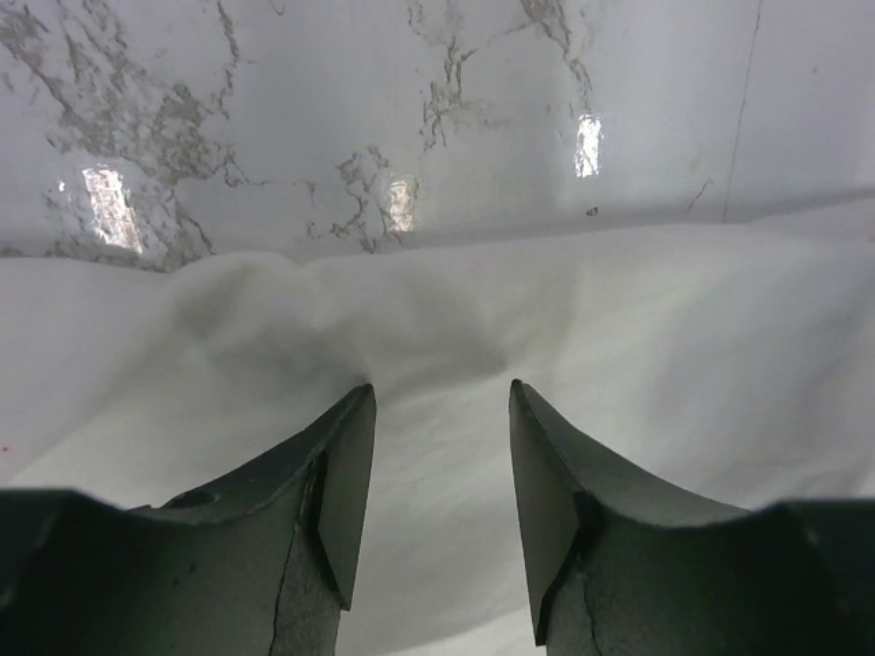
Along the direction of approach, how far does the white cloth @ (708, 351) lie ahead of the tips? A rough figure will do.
37 mm.
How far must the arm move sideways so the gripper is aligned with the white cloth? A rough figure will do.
Right 98 mm.
